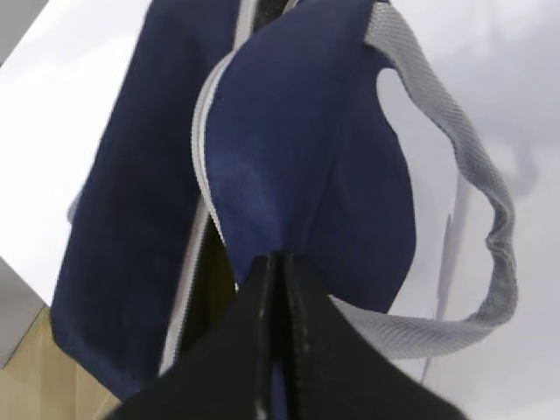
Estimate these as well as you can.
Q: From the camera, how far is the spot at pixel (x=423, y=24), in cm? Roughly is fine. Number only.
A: 41
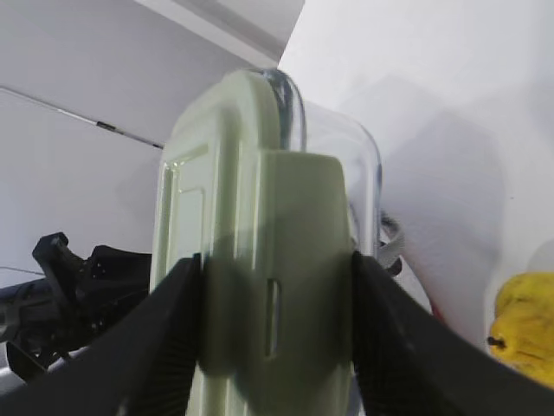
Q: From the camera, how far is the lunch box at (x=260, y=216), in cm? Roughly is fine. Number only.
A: 10
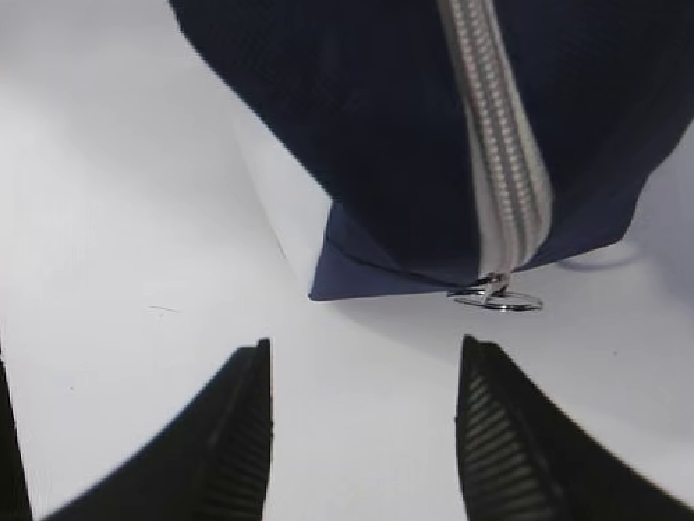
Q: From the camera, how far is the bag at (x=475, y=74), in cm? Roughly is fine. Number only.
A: 12
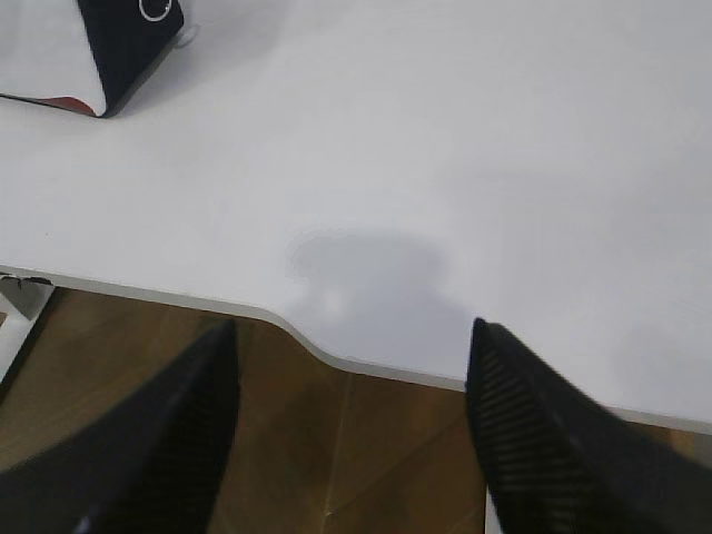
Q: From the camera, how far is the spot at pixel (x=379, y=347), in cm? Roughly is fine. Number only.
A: 34
